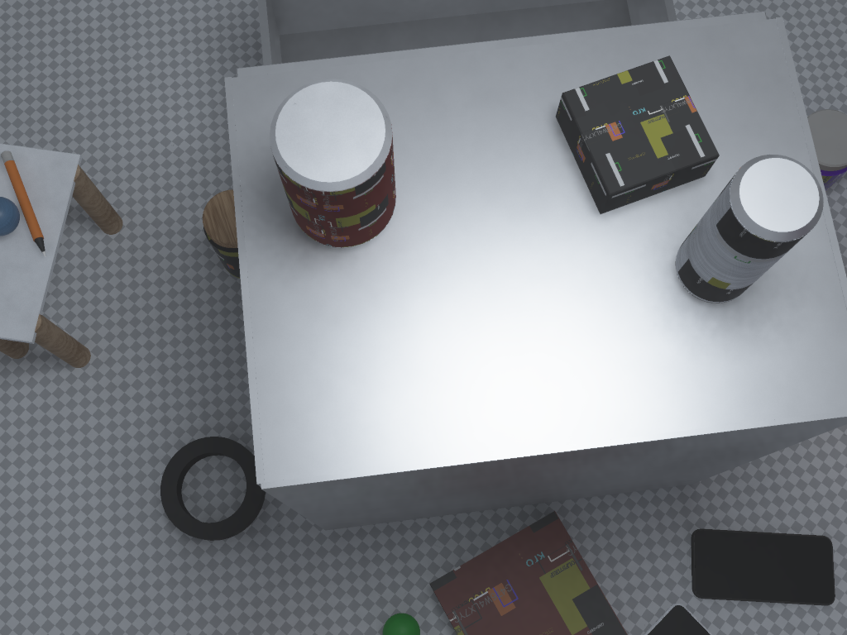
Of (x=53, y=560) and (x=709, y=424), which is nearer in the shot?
(x=709, y=424)

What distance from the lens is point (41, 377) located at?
1146 millimetres

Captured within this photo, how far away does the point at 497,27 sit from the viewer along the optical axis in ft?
3.562

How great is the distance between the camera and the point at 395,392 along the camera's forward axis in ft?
2.202

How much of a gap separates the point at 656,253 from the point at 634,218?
0.096ft

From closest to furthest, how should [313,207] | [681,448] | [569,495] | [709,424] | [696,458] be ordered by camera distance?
1. [313,207]
2. [709,424]
3. [681,448]
4. [696,458]
5. [569,495]

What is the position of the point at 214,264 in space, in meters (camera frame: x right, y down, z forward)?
(-0.247, -0.063, 1.183)

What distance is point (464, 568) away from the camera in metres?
1.060

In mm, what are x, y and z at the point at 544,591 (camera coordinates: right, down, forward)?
(127, 289, 1055)

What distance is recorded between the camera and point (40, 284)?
1.011 meters

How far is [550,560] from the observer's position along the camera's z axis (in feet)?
3.487

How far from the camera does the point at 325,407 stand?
2.192 ft

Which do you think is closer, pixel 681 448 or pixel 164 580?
pixel 681 448

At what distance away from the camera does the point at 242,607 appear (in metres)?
1.081

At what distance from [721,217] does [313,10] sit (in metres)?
0.602

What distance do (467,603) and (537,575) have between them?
7.9cm

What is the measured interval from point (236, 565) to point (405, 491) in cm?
38.2
